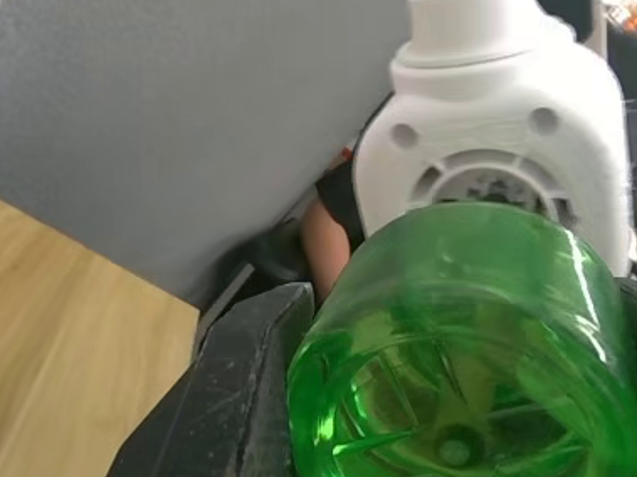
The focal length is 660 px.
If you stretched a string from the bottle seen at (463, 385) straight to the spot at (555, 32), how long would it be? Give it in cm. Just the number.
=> 7.8
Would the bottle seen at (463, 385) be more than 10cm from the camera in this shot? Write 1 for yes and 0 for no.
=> 0
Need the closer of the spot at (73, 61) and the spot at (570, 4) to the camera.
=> spot at (570, 4)
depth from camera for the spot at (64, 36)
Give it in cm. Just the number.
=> 71.0
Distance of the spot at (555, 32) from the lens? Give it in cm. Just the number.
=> 12.3
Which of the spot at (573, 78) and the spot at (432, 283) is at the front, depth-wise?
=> spot at (432, 283)
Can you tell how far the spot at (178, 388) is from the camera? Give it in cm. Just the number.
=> 7.2
